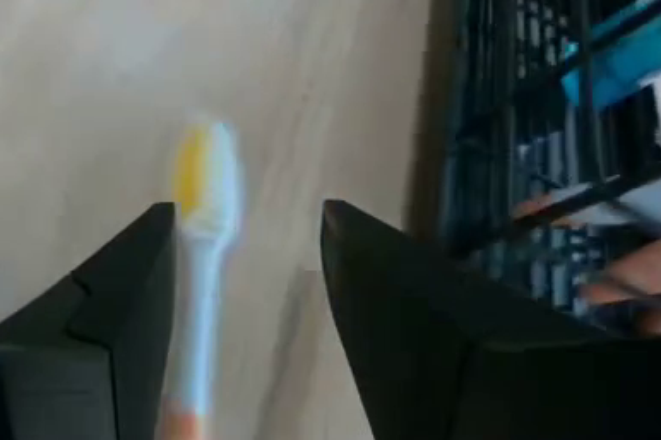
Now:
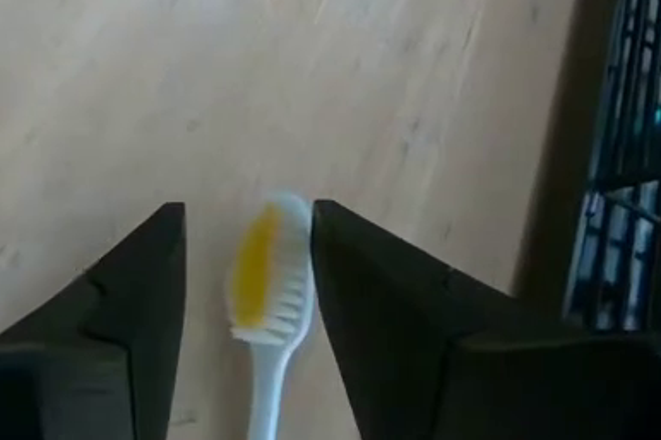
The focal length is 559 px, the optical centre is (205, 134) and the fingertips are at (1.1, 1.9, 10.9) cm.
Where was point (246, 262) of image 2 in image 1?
[178, 179]
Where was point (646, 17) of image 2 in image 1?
[479, 8]
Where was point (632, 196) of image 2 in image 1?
[485, 144]
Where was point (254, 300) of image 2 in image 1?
[186, 203]
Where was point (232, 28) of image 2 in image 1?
[154, 7]
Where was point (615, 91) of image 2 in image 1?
[462, 63]
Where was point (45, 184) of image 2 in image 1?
out of view
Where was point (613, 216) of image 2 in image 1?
[471, 160]
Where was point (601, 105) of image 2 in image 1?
[452, 72]
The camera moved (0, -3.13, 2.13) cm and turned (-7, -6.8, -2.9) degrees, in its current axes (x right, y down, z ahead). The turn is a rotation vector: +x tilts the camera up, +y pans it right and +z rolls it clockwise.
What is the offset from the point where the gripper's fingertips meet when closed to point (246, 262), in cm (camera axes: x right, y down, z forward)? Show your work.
Match in image 1: (178, 179)
Lens distortion: small
Without the rotation = (178, 179) rotated by (7, 6.8, 2.9) degrees = (244, 111)
Parallax in y = 111 - 262 = -151 px
Pixels from centre = 111 - 134 = -23 px
Depth = (focal length * move down - pixels from centre * move ahead) / parallax = (559 * (-3.13) - (-23) * 2.13) / (-151) = (-1749.67 - (-48.99)) / (-151) = -1700.68 / (-151) = 11.3 cm
Right of the camera = (x - centre x) * depth / focal length = (246 - 205) * 11.3 / 559 = 0.8 cm
Down from the camera = (y - centre y) * depth / focal length = (262 - 134) * 11.3 / 559 = 2.6 cm
From the fingertips = (right, down, depth) - fingertips = (0.8, 2.6, 11.3) - (1.1, 1.9, 10.9) = (-0.3, 0.7, 0.4) cm
Between the fingers? yes
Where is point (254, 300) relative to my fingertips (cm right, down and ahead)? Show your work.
Match in image 1: (186, 203)
Lens distortion: small
Without the rotation = (186, 203) rotated by (7, 6.8, 2.9) degrees = (251, 135)
Parallax in y = 135 - 300 = -165 px
Pixels from centre = 135 - 134 = 1 px
Depth = (focal length * move down - pixels from centre * move ahead) / parallax = (559 * (-3.13) - 1 * 2.13) / (-165) = (-1749.67 - 2.13) / (-165) = -1751.8 / (-165) = 10.6 cm
Right of the camera = (x - centre x) * depth / focal length = (254 - 205) * 10.6 / 559 = 0.9 cm
Down from the camera = (y - centre y) * depth / focal length = (300 - 134) * 10.6 / 559 = 3.1 cm
From the fingertips = (right, down, depth) - fingertips = (0.9, 3.1, 10.6) - (1.1, 1.9, 10.9) = (-0.2, 1.2, -0.3) cm
Between the fingers? maybe
